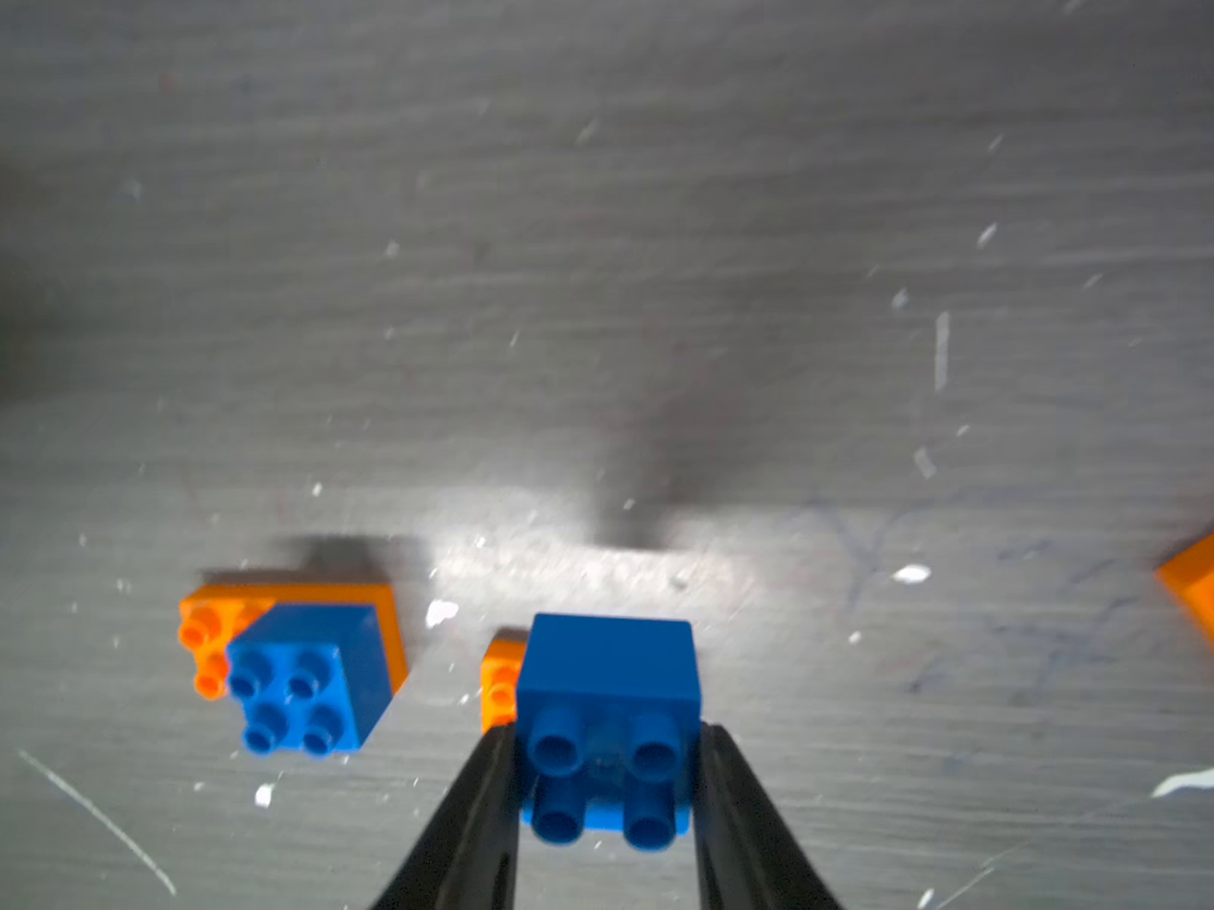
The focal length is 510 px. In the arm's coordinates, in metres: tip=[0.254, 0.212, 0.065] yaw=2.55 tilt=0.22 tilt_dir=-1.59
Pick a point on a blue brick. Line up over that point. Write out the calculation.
Blue brick: pixel (311, 671)
Going straight down, the gripper lands at: (626, 748)
Gap right in the image ≈ -0.084 m
Gap up in the image ≈ -0.009 m, after correcting for the viewing angle (in raw pixels, the point is above the landing spot)
Image right, in the arm's axes = (cos(yaw), sin(yaw)) = (cos(2.55), sin(2.55)) = (-0.830, 0.558)
Image up, in the arm's axes = (-sin(yaw), cos(yaw)) = (-0.558, -0.830)
Move = gap right * image right + gap up * image up = -0.084 * (-0.830, 0.558) + (-0.009) * (-0.558, -0.830) = (0.075, -0.039) m
Target = tip + move = (0.254, 0.212) + (0.075, -0.039) = (0.329, 0.173) m
Length of the move = sqrt(0.075^2 + (-0.039)^2) = 0.085 m
Lined up already (within 0.02 m)? 0.085 >= 0.02, so no
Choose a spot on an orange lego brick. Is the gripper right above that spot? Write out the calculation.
Orange lego brick: pixel (220, 611)
Going straight down, the gripper lands at: (626, 748)
Gap right in the image ≈ -0.127 m
Gap up in the image ≈ -0.008 m, after correcting for the viewing angle (in raw pixels, the point is above the landing spot)
Image right, in the arm's axes = (cos(yaw), sin(yaw)) = (cos(2.55), sin(2.55)) = (-0.830, 0.558)
Image up, in the arm's axes = (-sin(yaw), cos(yaw)) = (-0.558, -0.830)
Move = gap right * image right + gap up * image up = -0.127 * (-0.830, 0.558) + (-0.008) * (-0.558, -0.830) = (0.110, -0.064) m
Target = tip + move = (0.254, 0.212) + (0.110, -0.064) = (0.364, 0.148) m
Length of the move = sqrt(0.110^2 + (-0.064)^2) = 0.127 m
Lined up (within 0.02 m)? 0.127 >= 0.02, so no
